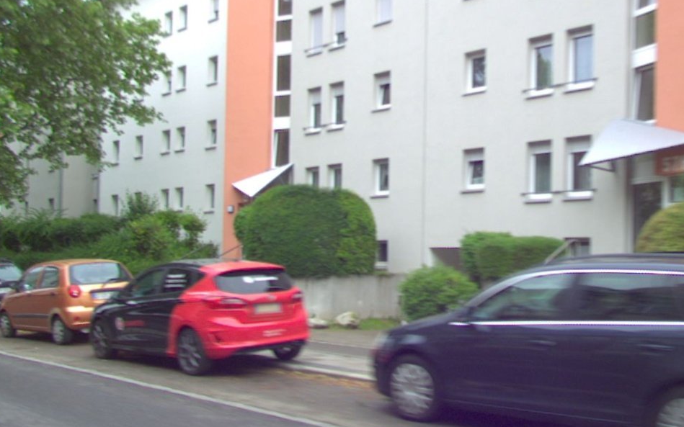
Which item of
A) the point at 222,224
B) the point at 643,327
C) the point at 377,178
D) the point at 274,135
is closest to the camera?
the point at 643,327

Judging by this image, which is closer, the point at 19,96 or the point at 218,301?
the point at 218,301

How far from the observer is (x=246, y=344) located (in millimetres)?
9190

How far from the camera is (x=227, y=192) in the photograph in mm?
26835

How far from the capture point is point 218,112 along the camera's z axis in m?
31.1

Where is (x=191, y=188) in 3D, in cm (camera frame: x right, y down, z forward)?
(-647, -105, 3234)

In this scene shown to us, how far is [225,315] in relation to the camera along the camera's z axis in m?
9.20

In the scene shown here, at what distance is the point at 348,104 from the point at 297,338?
14.8 metres

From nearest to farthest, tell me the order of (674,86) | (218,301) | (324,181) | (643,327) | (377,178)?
1. (643,327)
2. (218,301)
3. (674,86)
4. (377,178)
5. (324,181)

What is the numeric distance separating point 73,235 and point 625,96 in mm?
22820

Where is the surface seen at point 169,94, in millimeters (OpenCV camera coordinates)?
(-7920, -5339, 34697)

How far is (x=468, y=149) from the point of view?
19.8 metres

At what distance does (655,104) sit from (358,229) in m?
8.43

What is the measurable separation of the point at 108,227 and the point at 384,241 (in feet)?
41.9

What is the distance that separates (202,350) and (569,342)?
212 inches

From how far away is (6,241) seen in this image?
36336 millimetres

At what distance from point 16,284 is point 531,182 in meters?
12.1

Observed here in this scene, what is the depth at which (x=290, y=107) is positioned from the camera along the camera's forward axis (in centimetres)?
2868

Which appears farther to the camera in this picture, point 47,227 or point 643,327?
point 47,227

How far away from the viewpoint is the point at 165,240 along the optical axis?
24.7m

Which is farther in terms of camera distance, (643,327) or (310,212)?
(310,212)

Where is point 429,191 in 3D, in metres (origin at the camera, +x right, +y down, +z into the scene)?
(2.55, -0.63, 20.78)

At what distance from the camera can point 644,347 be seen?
15.7 ft
